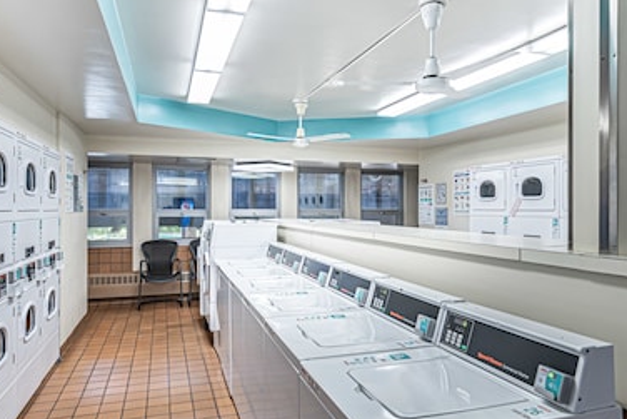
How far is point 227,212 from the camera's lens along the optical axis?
753 centimetres

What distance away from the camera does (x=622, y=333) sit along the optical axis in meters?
1.32

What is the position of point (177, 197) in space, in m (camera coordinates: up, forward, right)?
(0.19, 7.56, -2.20)

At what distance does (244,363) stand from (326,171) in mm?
5835

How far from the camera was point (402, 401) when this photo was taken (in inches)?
48.9

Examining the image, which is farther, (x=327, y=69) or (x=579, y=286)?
(x=327, y=69)

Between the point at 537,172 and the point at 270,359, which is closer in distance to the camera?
the point at 270,359

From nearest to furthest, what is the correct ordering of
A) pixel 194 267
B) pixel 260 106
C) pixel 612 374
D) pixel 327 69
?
1. pixel 612 374
2. pixel 327 69
3. pixel 260 106
4. pixel 194 267

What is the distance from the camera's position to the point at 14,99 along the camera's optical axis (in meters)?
3.58

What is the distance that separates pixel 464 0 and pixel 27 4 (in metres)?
2.53

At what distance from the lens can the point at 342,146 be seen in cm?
744

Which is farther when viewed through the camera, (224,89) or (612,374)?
(224,89)

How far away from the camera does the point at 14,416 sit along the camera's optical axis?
3070 mm

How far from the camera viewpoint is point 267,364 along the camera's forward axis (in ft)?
7.08

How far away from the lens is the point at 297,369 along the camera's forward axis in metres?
1.63

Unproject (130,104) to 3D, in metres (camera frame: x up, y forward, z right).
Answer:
(1.02, 4.52, -1.77)

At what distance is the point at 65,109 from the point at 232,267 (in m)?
2.47

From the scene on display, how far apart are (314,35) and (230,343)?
2.45 m

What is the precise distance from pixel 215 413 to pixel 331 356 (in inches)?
80.3

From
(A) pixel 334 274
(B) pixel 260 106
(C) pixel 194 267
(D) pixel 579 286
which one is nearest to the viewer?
(D) pixel 579 286

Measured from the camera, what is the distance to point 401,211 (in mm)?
9041

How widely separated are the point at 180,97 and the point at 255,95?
34.6 inches

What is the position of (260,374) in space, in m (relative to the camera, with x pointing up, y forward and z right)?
(-0.83, 2.32, -0.26)
